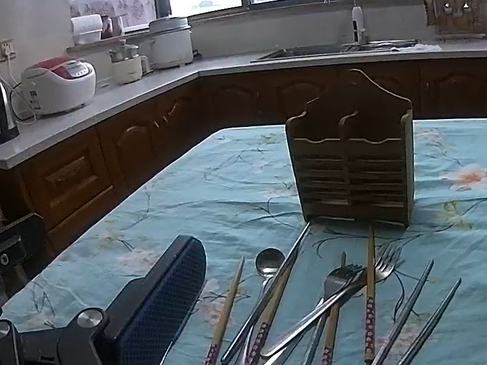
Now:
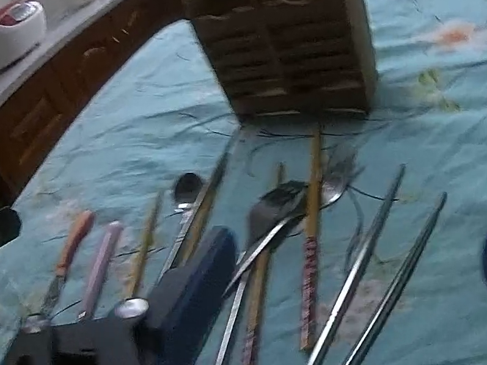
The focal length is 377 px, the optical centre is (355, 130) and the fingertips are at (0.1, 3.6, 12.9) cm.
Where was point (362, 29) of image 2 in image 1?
[409, 166]
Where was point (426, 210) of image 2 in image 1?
[447, 287]
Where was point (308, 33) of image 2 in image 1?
[374, 165]
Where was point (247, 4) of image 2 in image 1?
[336, 136]
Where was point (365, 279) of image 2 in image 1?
[407, 323]
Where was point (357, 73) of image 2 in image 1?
[403, 197]
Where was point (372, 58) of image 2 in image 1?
[412, 188]
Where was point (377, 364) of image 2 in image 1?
out of view
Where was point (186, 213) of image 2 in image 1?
[270, 275]
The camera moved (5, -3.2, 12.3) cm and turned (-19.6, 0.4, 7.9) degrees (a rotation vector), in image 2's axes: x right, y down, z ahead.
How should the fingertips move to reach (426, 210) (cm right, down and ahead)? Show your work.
Same point in image 1: (447, 287)
Lens distortion: too large to triangulate
Estimated depth: about 22.5 cm
Right of the camera: about 4.4 cm
Down from the camera: about 5.0 cm
Offset = (right, down, depth) - fingertips = (4.4, 5.0, 22.5) - (0.1, 3.6, 12.9) = (4.3, 1.4, 9.6) cm
Would the fingertips close on that exact spot? no
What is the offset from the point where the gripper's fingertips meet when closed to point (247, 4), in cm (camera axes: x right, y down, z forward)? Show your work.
Same point in image 1: (336, 136)
Lens distortion: too large to triangulate
Estimated depth: about 31.6 cm
Right of the camera: about -9.8 cm
Down from the camera: about -11.3 cm
Offset = (right, down, depth) - fingertips = (-9.8, -11.3, 31.6) - (0.1, 3.6, 12.9) = (-9.9, -14.9, 18.7) cm
Would the fingertips close on that exact spot? no
